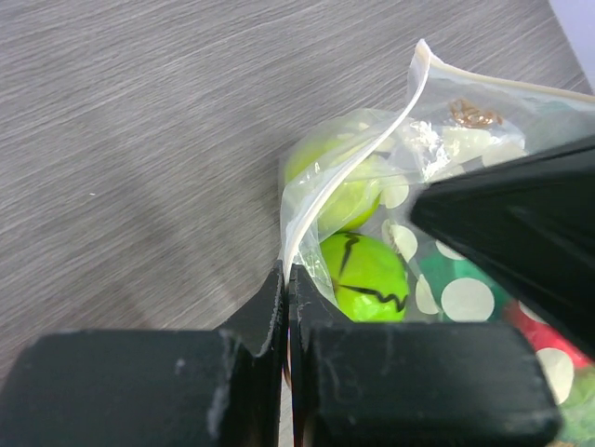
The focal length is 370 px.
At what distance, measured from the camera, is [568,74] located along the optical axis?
46.5 centimetres

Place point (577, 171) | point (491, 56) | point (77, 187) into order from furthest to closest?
point (491, 56)
point (77, 187)
point (577, 171)

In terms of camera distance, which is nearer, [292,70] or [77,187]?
[77,187]

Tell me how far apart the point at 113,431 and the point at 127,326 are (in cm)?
25.1

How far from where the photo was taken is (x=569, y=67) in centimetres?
46.7

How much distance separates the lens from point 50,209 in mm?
242

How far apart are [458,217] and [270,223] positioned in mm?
187

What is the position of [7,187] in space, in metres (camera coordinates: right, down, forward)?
(-0.189, -0.025, 0.234)

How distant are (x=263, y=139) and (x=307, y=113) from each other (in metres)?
0.049

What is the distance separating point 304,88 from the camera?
1.056 feet

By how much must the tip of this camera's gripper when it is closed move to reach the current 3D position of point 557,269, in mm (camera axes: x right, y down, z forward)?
(83, -5, -38)

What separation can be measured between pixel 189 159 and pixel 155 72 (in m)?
0.071

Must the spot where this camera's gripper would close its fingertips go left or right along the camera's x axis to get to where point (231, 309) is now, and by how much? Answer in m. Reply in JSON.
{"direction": "left", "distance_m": 0.048}

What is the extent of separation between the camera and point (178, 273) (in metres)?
0.267

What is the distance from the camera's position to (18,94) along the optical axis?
242 millimetres

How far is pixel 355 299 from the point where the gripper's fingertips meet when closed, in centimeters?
9.0

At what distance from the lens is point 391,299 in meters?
0.236

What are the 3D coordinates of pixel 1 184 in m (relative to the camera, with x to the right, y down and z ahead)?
(-0.192, -0.026, 0.233)

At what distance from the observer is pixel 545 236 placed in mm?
109

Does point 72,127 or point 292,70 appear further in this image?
point 292,70

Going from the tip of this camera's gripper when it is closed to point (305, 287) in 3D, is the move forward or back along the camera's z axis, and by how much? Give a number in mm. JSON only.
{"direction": "back", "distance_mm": 34}

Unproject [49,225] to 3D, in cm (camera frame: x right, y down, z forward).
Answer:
(-16.6, 0.0, 24.0)

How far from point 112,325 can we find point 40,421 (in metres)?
0.248

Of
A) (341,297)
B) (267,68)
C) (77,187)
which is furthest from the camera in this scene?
(267,68)

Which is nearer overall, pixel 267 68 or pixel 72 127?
pixel 72 127

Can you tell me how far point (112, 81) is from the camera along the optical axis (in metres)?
0.265

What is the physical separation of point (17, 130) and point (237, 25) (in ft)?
0.604
